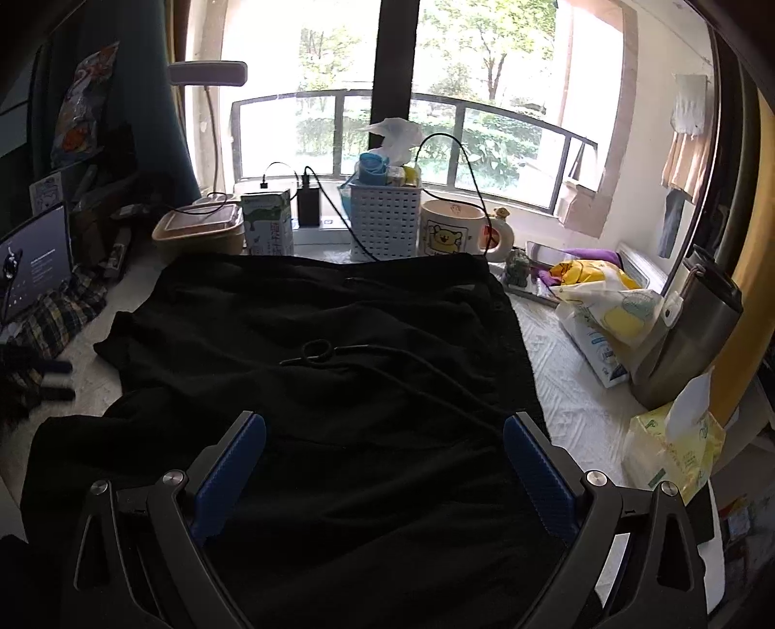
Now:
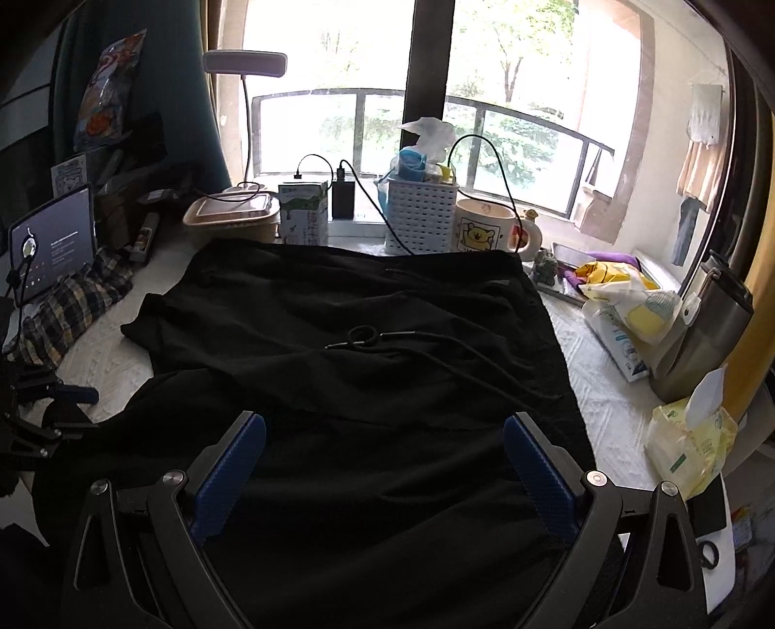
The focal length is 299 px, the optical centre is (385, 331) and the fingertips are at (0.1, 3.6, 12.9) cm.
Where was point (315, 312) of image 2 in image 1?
[271, 326]
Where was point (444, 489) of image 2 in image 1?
[390, 512]
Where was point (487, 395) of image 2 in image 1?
[440, 411]
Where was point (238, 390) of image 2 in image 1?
[189, 410]
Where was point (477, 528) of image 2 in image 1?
[424, 553]
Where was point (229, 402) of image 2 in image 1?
[181, 422]
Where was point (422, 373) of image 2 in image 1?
[373, 389]
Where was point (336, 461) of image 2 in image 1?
[283, 481]
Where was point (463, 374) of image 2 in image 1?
[415, 390]
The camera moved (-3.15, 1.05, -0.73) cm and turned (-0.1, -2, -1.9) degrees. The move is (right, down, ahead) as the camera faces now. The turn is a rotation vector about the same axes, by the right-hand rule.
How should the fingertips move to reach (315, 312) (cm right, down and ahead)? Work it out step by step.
In image 1: (271, 326)
Lens distortion: too large to triangulate
Depth ≈ 29.4 cm
Right of the camera = (x - centre x) × depth / focal length = (315 - 385) × 29.4 / 299 = -6.9 cm
Down from the camera = (y - centre y) × depth / focal length = (312 - 331) × 29.4 / 299 = -1.9 cm
Offset = (right, down, depth) - fingertips = (-6.9, -1.9, 29.4) - (0.1, 3.6, 12.9) = (-7.0, -5.5, 16.5) cm
Between the fingers? no
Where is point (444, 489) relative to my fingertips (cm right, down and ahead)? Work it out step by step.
In image 1: (390, 512)
Lens distortion: too large to triangulate
Depth ≈ 16.1 cm
Right of the camera ≈ 3.6 cm
Down from the camera ≈ 9.7 cm
Offset = (right, down, depth) - fingertips = (3.6, 9.7, 16.1) - (0.1, 3.6, 12.9) = (3.5, 6.1, 3.2) cm
Between the fingers? no
